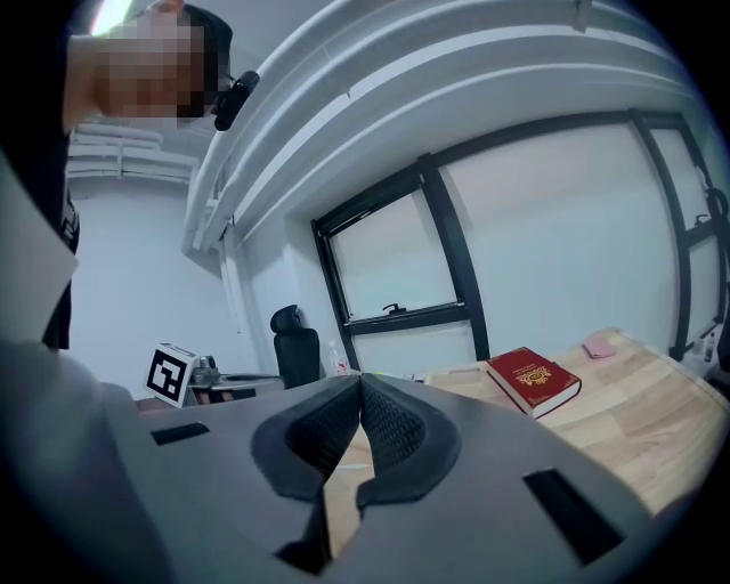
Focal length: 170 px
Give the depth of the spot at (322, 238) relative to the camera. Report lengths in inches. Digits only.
52
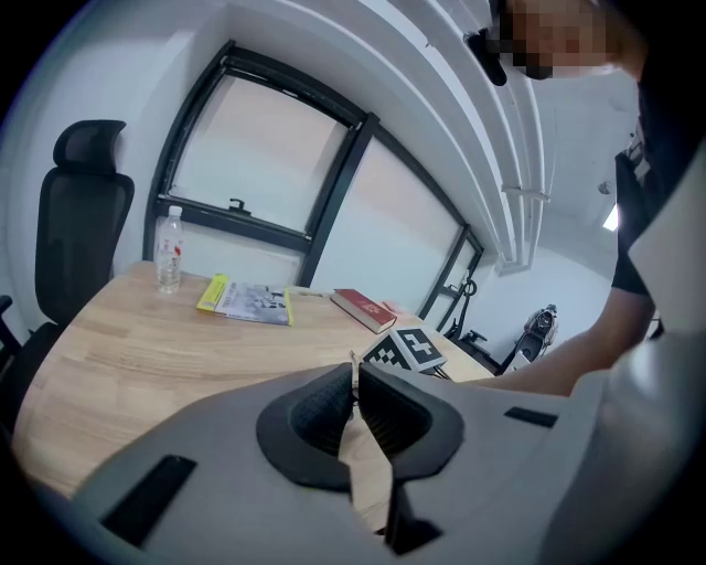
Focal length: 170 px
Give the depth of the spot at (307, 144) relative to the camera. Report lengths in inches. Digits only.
30
